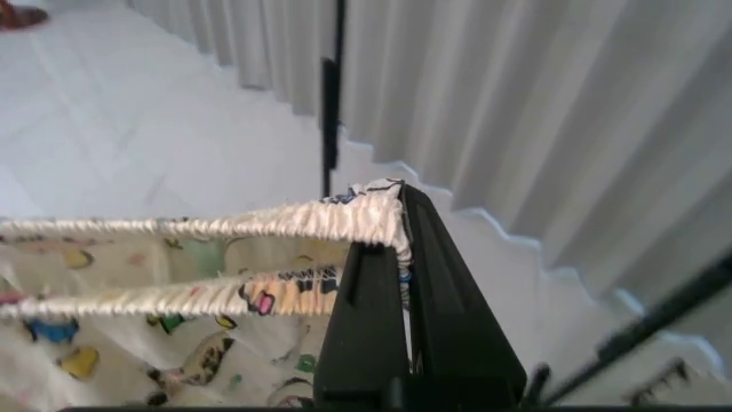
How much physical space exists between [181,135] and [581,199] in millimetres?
1661

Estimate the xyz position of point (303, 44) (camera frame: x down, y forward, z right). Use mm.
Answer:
(-724, 1630, -263)

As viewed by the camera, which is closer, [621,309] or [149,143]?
[621,309]

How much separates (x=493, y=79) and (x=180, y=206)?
3.977 feet

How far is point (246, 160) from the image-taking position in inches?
63.77

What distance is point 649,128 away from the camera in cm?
92.5

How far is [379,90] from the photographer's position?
5.009 ft

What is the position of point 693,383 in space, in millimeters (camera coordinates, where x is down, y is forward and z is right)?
(326, 665, 610)

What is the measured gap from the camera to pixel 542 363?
3.634 feet

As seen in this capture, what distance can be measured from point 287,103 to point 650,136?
1.56 metres

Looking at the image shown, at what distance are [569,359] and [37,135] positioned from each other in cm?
226.9

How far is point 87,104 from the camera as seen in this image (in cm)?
179.5

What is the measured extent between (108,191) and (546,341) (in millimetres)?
1669

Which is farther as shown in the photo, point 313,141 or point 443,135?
point 313,141

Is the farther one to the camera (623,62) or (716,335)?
(716,335)

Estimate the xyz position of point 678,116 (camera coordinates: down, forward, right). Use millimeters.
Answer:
(-222, 883, 774)

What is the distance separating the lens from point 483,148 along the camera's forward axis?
4.289 ft

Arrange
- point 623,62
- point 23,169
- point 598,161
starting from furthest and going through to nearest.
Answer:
point 23,169, point 598,161, point 623,62

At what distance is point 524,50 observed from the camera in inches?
41.80

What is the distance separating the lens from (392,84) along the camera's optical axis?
143.1 cm

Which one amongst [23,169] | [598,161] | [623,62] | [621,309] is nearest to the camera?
[623,62]

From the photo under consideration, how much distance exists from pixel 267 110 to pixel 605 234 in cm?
157.3

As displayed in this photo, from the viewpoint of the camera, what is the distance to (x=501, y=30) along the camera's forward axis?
108.4 centimetres
